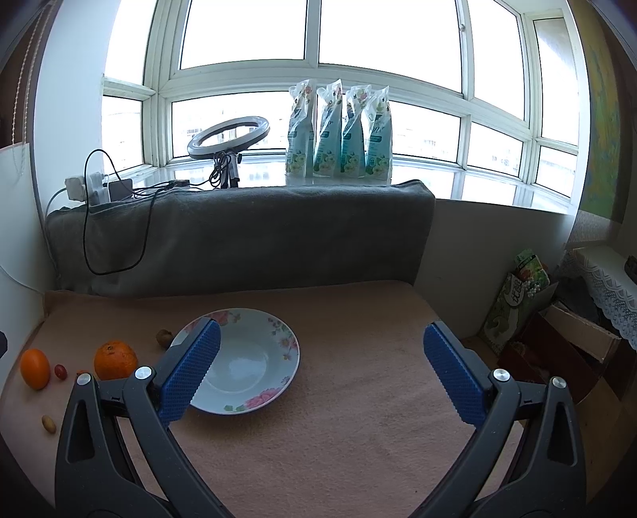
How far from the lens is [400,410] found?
23.4 centimetres

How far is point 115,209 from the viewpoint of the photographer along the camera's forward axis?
0.991 feet

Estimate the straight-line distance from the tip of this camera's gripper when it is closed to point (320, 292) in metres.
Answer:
0.308

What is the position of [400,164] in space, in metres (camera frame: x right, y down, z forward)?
(0.384, -0.418, 1.082)

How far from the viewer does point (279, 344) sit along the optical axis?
1.025 ft

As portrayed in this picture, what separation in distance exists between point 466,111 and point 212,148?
130.0 centimetres

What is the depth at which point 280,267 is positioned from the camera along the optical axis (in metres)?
0.410

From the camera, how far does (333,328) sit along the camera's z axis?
36.5 centimetres

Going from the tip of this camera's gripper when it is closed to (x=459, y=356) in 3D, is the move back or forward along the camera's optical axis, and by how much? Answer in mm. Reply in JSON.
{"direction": "back", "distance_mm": 54}

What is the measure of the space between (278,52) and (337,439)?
4.141 ft

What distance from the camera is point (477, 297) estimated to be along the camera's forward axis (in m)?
0.569

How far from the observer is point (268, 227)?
1.218ft

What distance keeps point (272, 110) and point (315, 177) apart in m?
0.681

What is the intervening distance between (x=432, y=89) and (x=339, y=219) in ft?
3.621

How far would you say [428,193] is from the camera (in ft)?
1.335

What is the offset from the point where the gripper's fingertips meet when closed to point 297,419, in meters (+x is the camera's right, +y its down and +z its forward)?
(-0.027, 0.151, 0.098)

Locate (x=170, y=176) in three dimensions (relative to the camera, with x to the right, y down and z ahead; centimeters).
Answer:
(-62.6, -31.2, 85.2)

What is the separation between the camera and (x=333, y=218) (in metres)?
0.388

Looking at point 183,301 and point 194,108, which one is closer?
point 183,301

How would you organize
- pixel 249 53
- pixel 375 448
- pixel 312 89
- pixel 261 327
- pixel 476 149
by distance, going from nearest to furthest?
pixel 375 448
pixel 261 327
pixel 312 89
pixel 249 53
pixel 476 149

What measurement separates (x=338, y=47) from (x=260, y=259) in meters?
1.084

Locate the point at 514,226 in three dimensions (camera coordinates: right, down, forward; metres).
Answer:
(0.495, -0.063, 0.478)

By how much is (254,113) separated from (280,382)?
1087 mm

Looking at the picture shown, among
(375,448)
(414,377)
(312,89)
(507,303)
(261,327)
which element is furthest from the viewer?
(507,303)

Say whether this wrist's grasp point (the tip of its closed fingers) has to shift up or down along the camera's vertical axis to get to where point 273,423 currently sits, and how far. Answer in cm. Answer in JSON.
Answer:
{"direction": "down", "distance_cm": 15.4}

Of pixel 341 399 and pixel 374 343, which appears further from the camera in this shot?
pixel 374 343

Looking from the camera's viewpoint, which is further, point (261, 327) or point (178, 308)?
point (178, 308)
